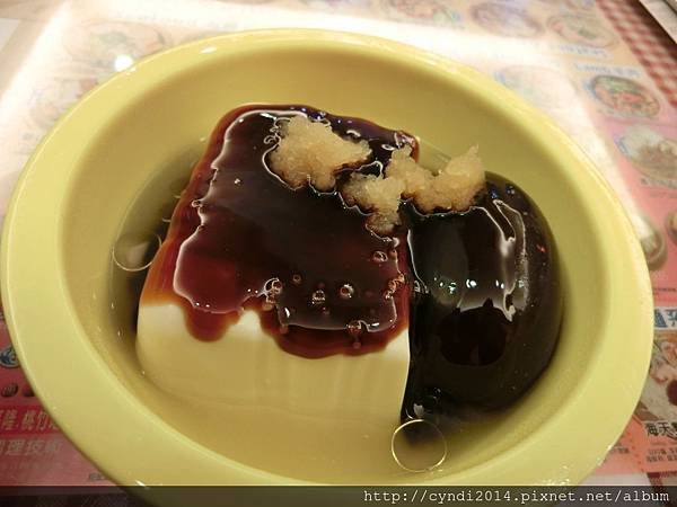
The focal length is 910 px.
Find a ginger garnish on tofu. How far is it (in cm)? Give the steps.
Position in the image: (381, 189)
Edge pixels: (273, 151), (476, 196)
Span in the image = √((476 - 273)² + (196 - 151)²) = 208 px
True span ≈ 5.2 cm
Distance from the camera = focal length · true span / span in the image = 910 · 5.2 / 208 = 22.8 cm
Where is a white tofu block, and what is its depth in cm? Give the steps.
Position in the image: (270, 371)
Edge pixels: (137, 346), (403, 393)
Span in the image = √((403 - 137)² + (393 - 346)²) = 270 px
True span ≈ 6.2 cm
Distance from the camera = focal length · true span / span in the image = 910 · 6.2 / 270 = 20.9 cm
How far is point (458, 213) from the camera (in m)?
0.225
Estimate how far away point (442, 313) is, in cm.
21.3
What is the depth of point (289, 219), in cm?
21.9
